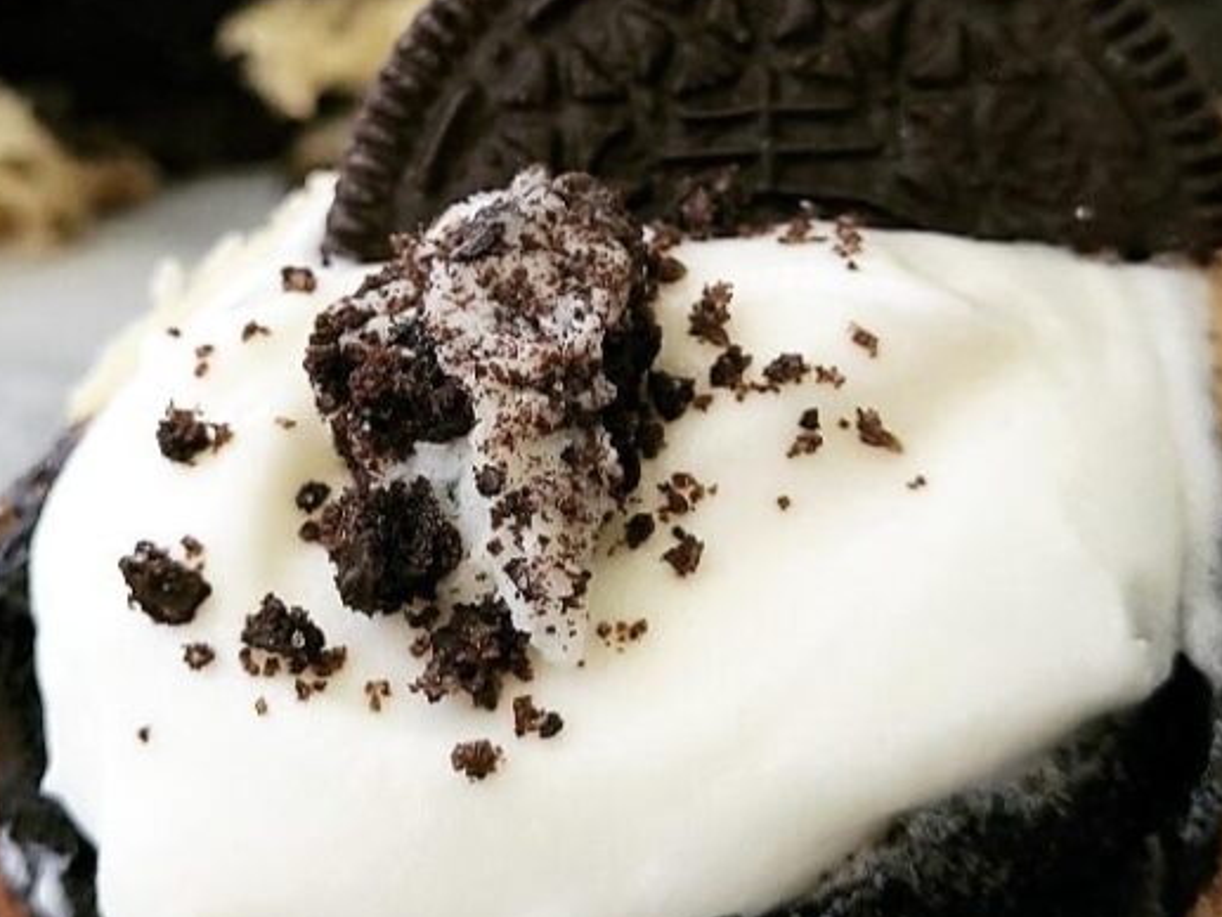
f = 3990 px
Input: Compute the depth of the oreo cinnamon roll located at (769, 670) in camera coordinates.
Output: 0.173 m
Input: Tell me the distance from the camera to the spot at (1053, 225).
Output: 0.196 m
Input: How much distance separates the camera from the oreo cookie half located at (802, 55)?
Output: 0.198 m
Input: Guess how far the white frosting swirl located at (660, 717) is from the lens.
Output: 0.173 m
